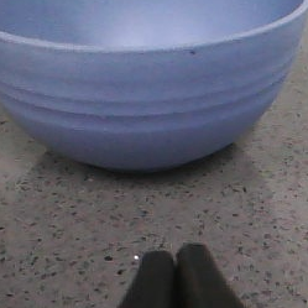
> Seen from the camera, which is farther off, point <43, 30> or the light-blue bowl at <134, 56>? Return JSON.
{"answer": "point <43, 30>"}
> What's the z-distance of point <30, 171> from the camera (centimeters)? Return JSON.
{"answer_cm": 27.1}
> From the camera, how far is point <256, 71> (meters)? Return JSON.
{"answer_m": 0.216}
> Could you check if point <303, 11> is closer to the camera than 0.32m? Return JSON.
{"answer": true}
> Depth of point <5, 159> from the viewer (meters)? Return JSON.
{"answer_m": 0.281}
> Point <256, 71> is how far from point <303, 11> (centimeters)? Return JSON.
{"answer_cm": 3.0}
